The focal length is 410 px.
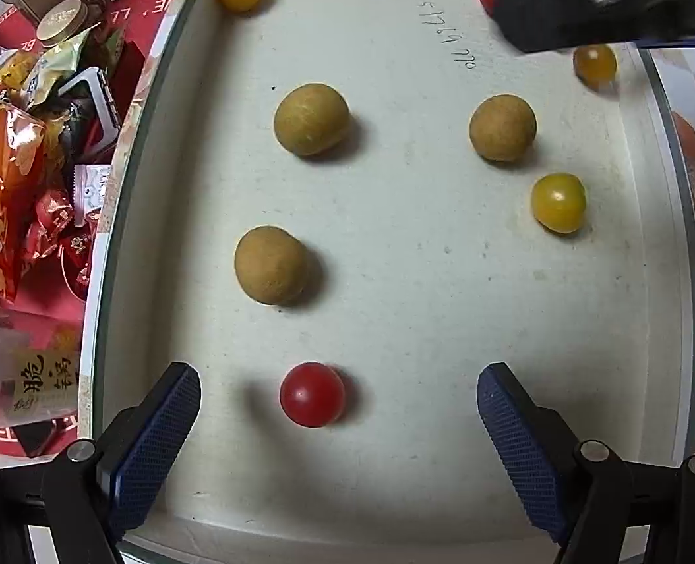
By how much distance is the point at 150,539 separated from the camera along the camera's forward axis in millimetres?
108

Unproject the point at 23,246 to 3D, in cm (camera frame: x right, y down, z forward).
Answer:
(-29.7, -2.7, 28.6)

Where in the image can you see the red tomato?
(311, 393)

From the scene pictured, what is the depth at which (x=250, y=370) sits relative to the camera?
13.8 cm

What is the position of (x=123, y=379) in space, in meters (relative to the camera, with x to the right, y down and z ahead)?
(-0.076, 0.034, 0.122)

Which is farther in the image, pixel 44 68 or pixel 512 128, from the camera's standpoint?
pixel 44 68

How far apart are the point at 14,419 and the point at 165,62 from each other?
262 millimetres

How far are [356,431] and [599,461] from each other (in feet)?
0.278

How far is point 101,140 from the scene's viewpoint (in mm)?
300

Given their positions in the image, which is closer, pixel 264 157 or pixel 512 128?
pixel 512 128

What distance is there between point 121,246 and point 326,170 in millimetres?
79

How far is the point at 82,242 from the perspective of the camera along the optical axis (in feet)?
0.966

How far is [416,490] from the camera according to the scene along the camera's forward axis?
0.131m

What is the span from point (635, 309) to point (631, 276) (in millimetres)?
14

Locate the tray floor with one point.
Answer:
(399, 321)

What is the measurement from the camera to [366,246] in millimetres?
144

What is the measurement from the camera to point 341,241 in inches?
5.68

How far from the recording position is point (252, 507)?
131mm
